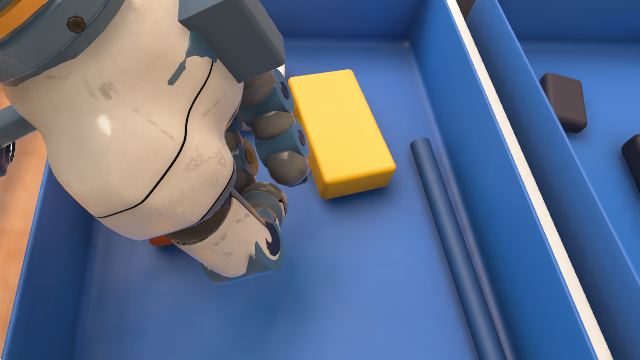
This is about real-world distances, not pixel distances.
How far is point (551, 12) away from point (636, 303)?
28.9 cm

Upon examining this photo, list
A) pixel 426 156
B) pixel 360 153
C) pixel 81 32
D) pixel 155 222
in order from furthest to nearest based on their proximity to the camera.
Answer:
pixel 426 156, pixel 360 153, pixel 155 222, pixel 81 32

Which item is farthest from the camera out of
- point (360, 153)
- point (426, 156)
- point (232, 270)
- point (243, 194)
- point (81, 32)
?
point (426, 156)

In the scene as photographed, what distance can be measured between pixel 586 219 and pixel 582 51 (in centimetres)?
26.0

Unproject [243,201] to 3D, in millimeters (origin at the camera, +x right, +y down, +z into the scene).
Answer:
(-29, 8, 161)

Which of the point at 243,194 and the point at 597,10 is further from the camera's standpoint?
the point at 597,10

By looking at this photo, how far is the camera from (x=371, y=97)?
367 mm

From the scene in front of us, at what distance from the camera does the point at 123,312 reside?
0.253 metres

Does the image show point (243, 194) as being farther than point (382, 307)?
No

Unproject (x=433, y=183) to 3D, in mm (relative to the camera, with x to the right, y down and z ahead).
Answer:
(84, 3, 310)

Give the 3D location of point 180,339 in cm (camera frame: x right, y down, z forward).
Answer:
(-8.3, 9.5, 24.9)

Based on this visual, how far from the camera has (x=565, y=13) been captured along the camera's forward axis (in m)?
0.406

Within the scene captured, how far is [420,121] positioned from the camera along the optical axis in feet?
1.183

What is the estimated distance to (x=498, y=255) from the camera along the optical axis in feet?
0.919

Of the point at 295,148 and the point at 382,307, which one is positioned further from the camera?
the point at 382,307

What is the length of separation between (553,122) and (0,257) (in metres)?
0.393

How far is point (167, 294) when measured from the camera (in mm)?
261

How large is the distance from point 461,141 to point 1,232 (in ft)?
1.125

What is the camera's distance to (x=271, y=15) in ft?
1.197

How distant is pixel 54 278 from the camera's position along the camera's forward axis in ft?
0.718

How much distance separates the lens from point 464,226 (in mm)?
313

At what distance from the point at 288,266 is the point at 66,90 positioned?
0.643ft

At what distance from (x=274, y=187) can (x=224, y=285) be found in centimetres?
9.8
